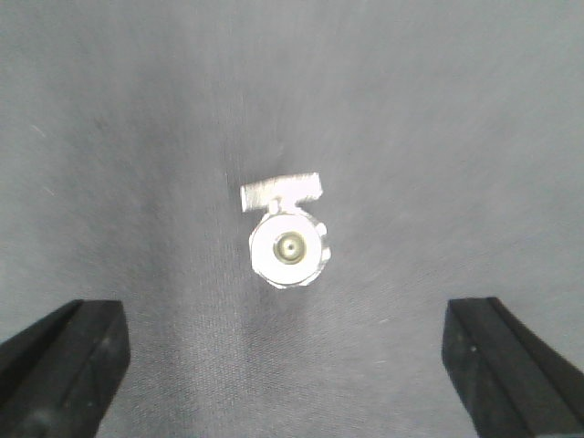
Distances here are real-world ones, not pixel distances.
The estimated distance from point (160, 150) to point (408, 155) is 17.2cm.
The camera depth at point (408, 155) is 30.4cm.
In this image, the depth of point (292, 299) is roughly 30.2cm.
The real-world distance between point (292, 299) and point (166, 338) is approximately 9.0cm.
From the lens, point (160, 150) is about 31.7cm away.
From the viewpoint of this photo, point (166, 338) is 30.8cm away.
